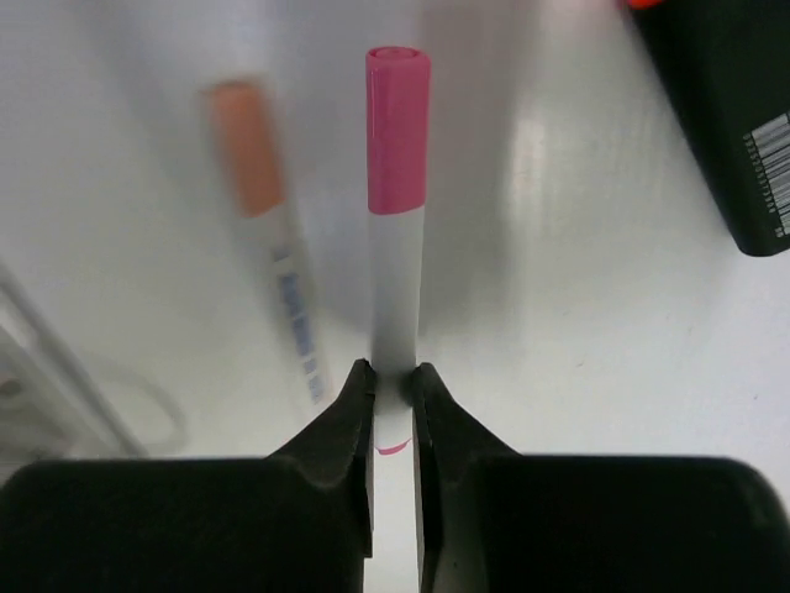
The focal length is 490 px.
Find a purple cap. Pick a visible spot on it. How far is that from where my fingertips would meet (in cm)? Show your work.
Where the fingertips would meet: at (394, 373), depth ≈ 14.9 cm
Purple cap: at (399, 71), depth ≈ 8.8 cm
Forward = object depth - fingertip depth = 8.8 - 14.9 = -6.1 cm
Right of the fingertips ≈ 0.2 cm
Down from the fingertips ≈ -6.4 cm
Distance = √(forward² + right² + down²) = √((-6.1)² + 0.2² + (-6.4)²) = 8.8 cm
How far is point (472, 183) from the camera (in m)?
0.13
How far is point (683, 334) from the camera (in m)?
0.15
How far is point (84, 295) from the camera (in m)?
0.16
